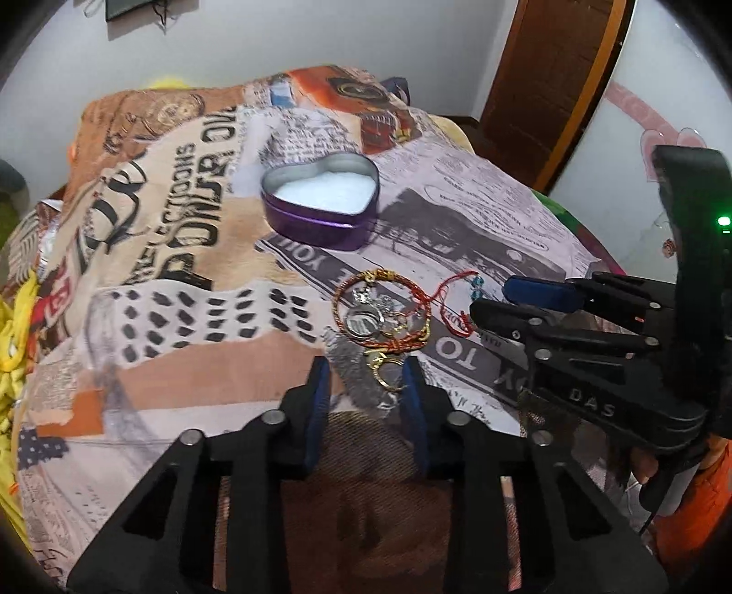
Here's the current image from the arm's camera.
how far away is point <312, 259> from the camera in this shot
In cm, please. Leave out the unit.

20.4

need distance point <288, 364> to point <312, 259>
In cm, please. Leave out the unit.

9.8

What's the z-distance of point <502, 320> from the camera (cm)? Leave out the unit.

13.9

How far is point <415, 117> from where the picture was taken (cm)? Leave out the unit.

40.7

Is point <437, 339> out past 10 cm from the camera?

yes

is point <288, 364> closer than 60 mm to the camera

no

